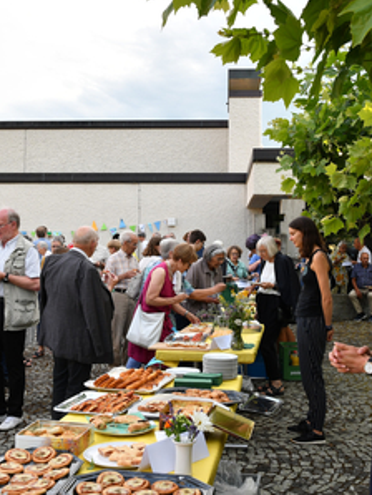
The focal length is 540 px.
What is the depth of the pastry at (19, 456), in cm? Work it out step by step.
Edge pixels: (5, 453), (31, 458)
True size ≈ 11.9 cm
Apparent size = √((31 − 5)² + (458 − 453)²) = 26 px
Distance = focal length × true size ÷ apparent size = 540 × 11.9 ÷ 26 = 247.2 cm
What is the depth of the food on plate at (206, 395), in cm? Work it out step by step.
Edge pixels: (175, 392), (229, 402)
True size ≈ 36.2 cm
Apparent size = √((229 − 175)² + (402 − 392)²) = 55 px
Distance = focal length × true size ÷ apparent size = 540 × 36.2 ÷ 55 = 355.4 cm
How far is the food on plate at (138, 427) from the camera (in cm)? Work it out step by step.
Edge pixels: (127, 429), (151, 425)
True size ≈ 13.1 cm
Apparent size = √((151 − 127)² + (429 − 425)²) = 24 px
Distance = focal length × true size ÷ apparent size = 540 × 13.1 ÷ 24 = 294.8 cm
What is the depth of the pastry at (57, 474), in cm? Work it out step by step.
Edge pixels: (42, 476), (69, 472)
True size ≈ 11.2 cm
Apparent size = √((69 − 42)² + (476 − 472)²) = 27 px
Distance = focal length × true size ÷ apparent size = 540 × 11.2 ÷ 27 = 224.0 cm
